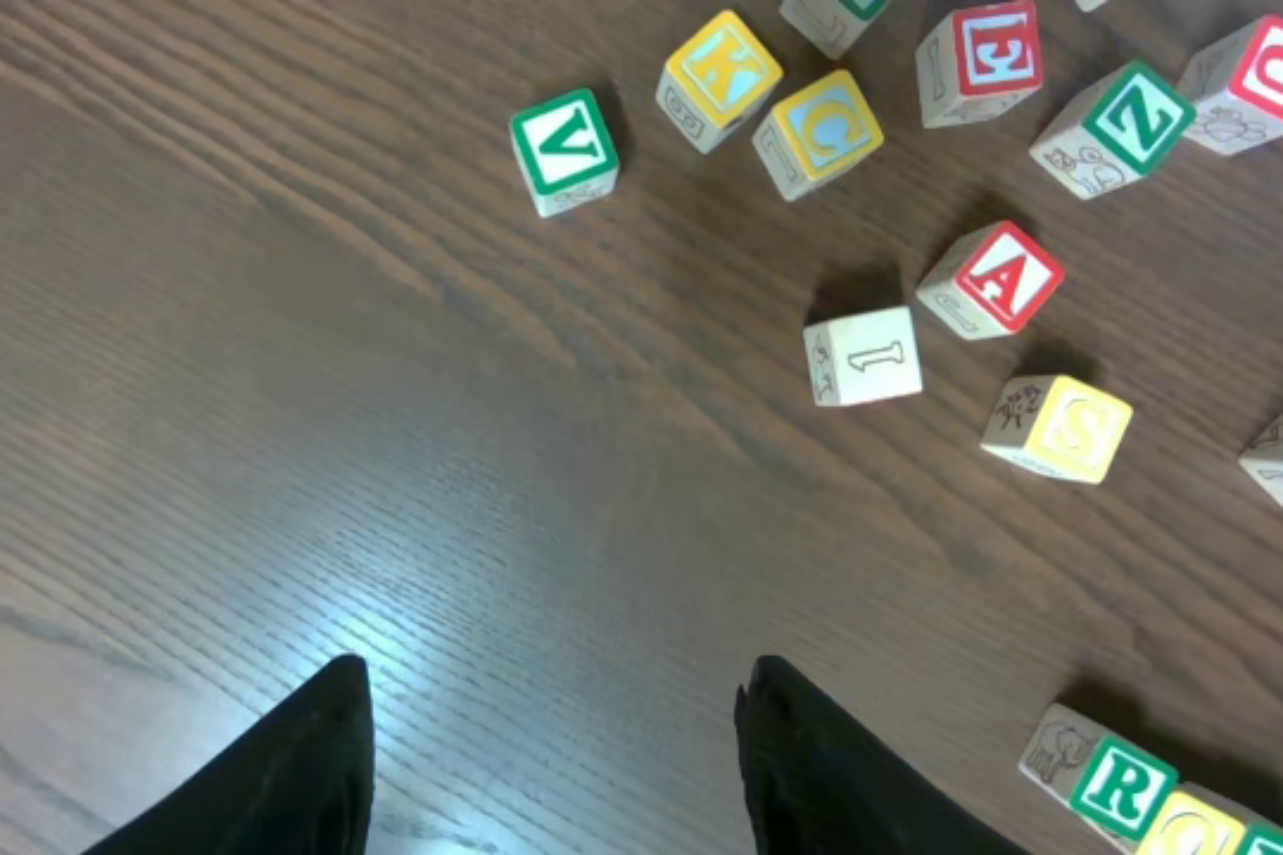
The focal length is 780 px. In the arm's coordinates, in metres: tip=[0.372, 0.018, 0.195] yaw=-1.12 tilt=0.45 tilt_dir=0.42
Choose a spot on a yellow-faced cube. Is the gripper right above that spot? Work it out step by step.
Yellow-faced cube: pixel (1058, 423)
Spot straight below the gripper: (539, 511)
Offset right in the image ~ 0.178 m
Offset up in the image ~ 0.036 m
Image right, in the arm's axes = (cos(yaw), sin(yaw)) = (cos(-1.12), sin(-1.12)) = (0.436, -0.900)
Image up, in the arm's axes = (-sin(yaw), cos(yaw)) = (0.900, 0.436)
Move = offset right * image right + offset up * image up = 0.178 * (0.436, -0.900) + 0.036 * (0.900, 0.436) = (0.110, -0.145) m
New position = tip + move = (0.372, 0.018) + (0.110, -0.145) = (0.482, -0.127) m
Length of the move = sqrt(0.110**2 + (-0.145)**2) = 0.182 m
Lined up (within 0.02 m)? 0.182 >= 0.02, so no
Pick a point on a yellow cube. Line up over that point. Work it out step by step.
Yellow cube: pixel (1196, 818)
Spot straight below the gripper: (539, 511)
Offset right in the image ~ 0.232 m
Offset up in the image ~ -0.102 m
Image right, in the arm's axes = (cos(yaw), sin(yaw)) = (cos(-1.12), sin(-1.12)) = (0.436, -0.900)
Image up, in the arm's axes = (-sin(yaw), cos(yaw)) = (0.900, 0.436)
Move = offset right * image right + offset up * image up = 0.232 * (0.436, -0.900) + (-0.102) * (0.900, 0.436) = (0.009, -0.253) m
New position = tip + move = (0.372, 0.018) + (0.009, -0.253) = (0.381, -0.235) m
Length of the move = sqrt(0.009**2 + (-0.253)**2) = 0.253 m
Lined up already (within 0.02 m)? 0.253 >= 0.02, so no
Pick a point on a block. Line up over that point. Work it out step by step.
Block: pixel (721, 74)
Spot straight below the gripper: (539, 511)
Offset right in the image ~ 0.060 m
Offset up in the image ~ 0.154 m
Image right, in the arm's axes = (cos(yaw), sin(yaw)) = (cos(-1.12), sin(-1.12)) = (0.436, -0.900)
Image up, in the arm's axes = (-sin(yaw), cos(yaw)) = (0.900, 0.436)
Move = offset right * image right + offset up * image up = 0.060 * (0.436, -0.900) + 0.154 * (0.900, 0.436) = (0.165, 0.013) m
New position = tip + move = (0.372, 0.018) + (0.165, 0.013) = (0.537, 0.031) m
Length of the move = sqrt(0.165**2 + 0.013**2) = 0.166 m
Lined up already (within 0.02 m)? 0.166 >= 0.02, so no
